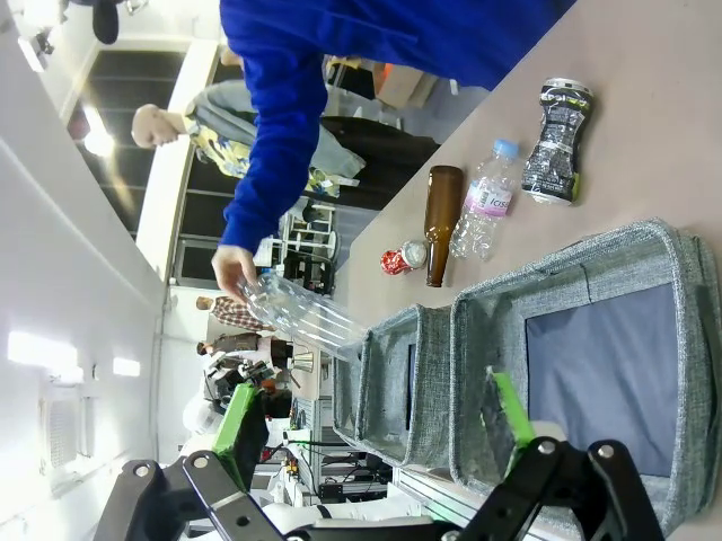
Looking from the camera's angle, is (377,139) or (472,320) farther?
(377,139)

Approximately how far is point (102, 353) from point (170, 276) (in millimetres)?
2482

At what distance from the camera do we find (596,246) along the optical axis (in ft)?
0.899

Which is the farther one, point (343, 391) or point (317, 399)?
point (317, 399)

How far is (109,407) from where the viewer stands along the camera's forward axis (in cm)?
329.9

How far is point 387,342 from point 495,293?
37.9 cm

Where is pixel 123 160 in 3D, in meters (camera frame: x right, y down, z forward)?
(-3.149, -1.564, 4.636)

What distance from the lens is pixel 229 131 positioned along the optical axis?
52.23 inches

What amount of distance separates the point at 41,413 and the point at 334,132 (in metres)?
2.564

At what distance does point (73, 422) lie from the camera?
249.3cm

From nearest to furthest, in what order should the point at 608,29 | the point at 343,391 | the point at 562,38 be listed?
the point at 608,29 < the point at 562,38 < the point at 343,391

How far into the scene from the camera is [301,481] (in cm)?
221.6

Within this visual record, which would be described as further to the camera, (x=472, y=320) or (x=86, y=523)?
(x=86, y=523)

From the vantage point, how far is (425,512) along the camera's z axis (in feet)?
2.924

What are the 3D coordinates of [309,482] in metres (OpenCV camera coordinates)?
(-0.286, 1.130, 2.062)

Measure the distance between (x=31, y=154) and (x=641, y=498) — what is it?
2.845 meters

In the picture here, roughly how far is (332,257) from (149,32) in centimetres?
410.3

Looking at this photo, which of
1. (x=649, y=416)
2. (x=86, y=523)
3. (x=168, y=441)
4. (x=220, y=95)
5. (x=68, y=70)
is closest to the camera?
(x=649, y=416)

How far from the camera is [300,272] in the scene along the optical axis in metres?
4.657

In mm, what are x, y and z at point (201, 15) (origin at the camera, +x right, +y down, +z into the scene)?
(-2216, -3651, 4541)

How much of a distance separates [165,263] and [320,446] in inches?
168.14

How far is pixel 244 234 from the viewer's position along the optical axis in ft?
2.069

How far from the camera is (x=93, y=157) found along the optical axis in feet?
13.101
